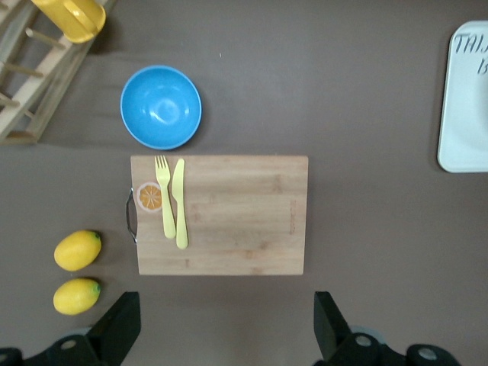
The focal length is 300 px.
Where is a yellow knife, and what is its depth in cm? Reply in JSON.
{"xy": [178, 174], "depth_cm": 55.2}
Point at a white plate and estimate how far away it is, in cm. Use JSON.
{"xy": [463, 139], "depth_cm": 55.8}
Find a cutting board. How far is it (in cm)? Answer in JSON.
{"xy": [246, 201], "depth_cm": 56.5}
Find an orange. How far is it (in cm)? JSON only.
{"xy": [148, 194], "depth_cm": 55.8}
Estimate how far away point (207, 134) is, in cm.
55.3
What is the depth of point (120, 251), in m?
0.593
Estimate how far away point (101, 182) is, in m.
0.567
